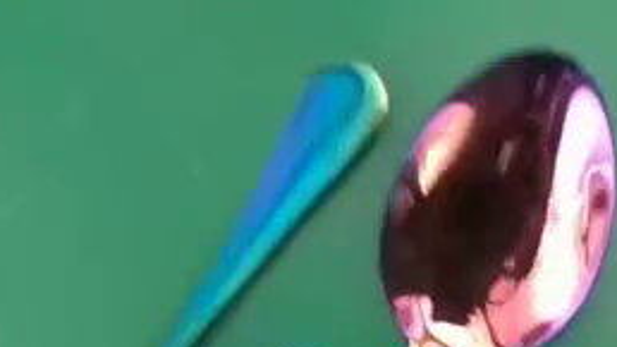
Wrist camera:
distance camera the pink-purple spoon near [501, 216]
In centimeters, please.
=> about 13.0 cm
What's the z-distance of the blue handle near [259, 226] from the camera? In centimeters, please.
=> about 16.4 cm
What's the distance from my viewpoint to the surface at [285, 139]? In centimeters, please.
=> about 16.7 cm
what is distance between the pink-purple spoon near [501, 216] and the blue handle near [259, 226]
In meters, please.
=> about 0.055 m
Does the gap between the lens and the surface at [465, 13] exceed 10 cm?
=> yes
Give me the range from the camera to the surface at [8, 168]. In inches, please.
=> about 7.1 in
